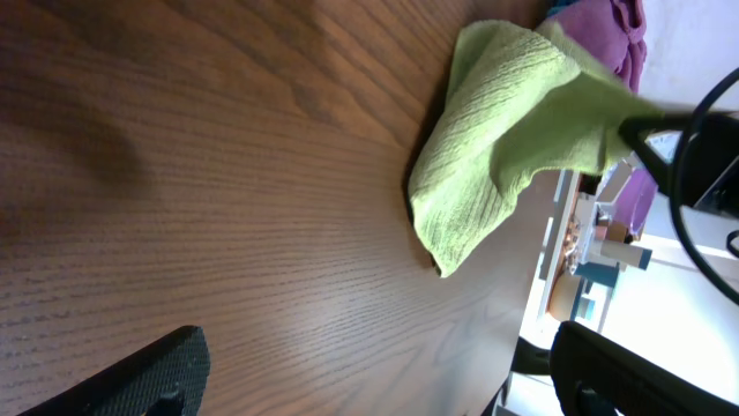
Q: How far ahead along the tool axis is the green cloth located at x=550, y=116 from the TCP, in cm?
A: 28.4 cm
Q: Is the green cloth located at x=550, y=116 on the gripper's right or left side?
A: right
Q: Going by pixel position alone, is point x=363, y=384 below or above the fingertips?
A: below
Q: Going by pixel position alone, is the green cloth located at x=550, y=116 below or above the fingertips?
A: above
